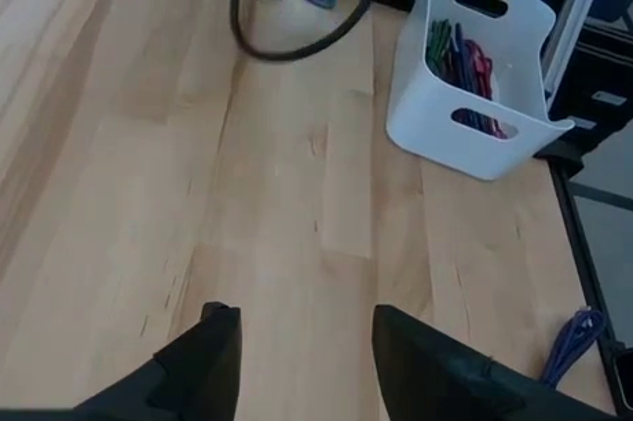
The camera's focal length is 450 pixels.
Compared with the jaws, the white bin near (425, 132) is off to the right.
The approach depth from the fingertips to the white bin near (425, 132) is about 12.6 in.
